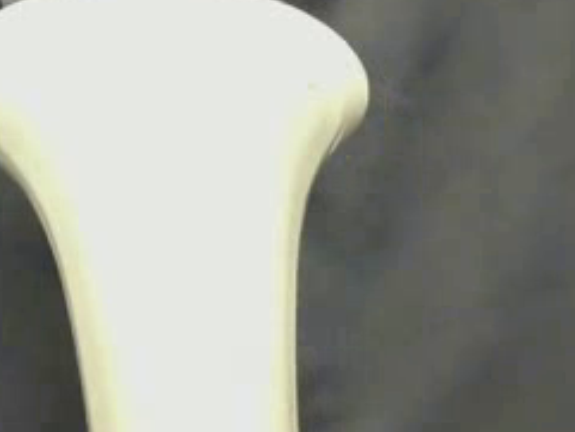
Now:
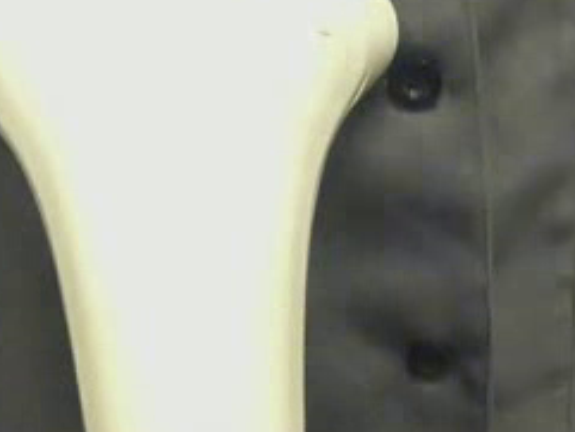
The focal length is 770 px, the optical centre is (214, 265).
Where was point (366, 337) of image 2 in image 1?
out of view
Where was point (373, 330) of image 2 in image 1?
out of view
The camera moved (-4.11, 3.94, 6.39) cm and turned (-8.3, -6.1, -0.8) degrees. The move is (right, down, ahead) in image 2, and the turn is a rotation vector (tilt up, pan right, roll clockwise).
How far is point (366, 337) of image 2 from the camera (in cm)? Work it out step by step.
Match in image 1: out of view, so can't triangulate
Depth by eye: about 24.8 cm
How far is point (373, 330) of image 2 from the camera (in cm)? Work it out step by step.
Match in image 1: out of view, so can't triangulate
Depth by eye: about 24.7 cm
